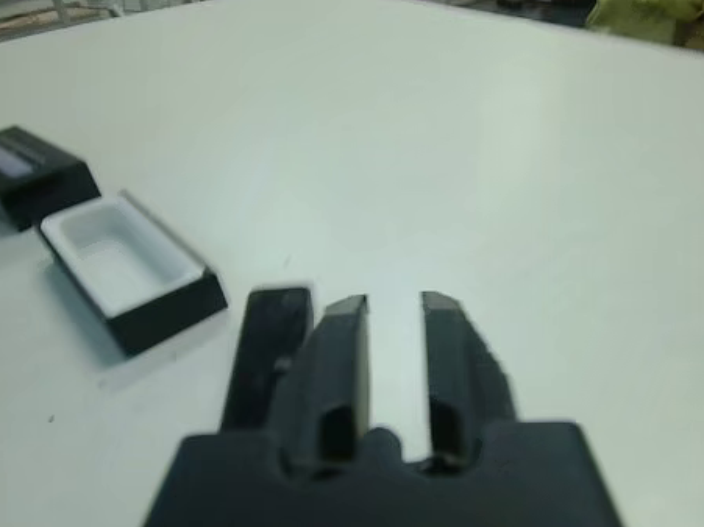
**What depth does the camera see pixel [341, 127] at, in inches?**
It's about 15 in away.

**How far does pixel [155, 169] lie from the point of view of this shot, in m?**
The camera is 0.35 m from pixel [155, 169].

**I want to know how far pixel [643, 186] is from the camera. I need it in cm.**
I'd estimate 27 cm.

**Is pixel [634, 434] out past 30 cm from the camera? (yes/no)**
No.

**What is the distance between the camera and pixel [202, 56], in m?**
The depth is 0.57 m.

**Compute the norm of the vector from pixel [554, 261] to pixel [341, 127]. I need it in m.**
Around 0.22 m.

